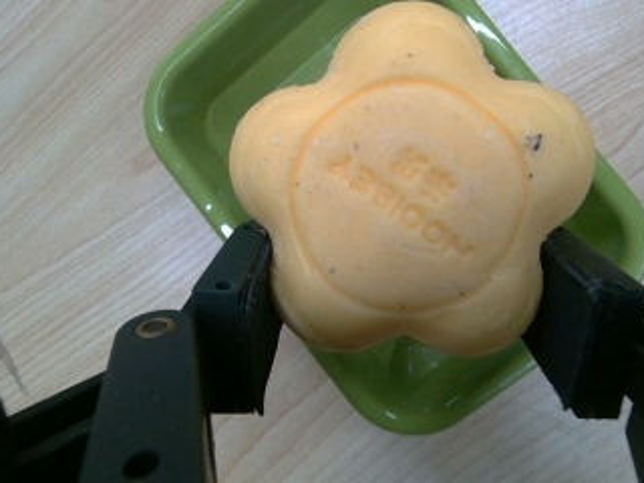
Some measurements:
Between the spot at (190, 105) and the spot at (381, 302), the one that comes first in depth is the spot at (381, 302).
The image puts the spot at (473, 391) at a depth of 11.5 centimetres.
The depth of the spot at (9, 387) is 18.1 centimetres.
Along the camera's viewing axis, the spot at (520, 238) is 7.0 centimetres out.
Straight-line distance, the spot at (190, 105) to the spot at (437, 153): 8.4 centimetres.
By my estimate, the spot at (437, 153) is 6.7 centimetres from the camera.
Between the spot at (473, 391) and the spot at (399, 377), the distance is 2.5 centimetres.
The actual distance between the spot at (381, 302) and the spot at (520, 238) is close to 2.5 centimetres.
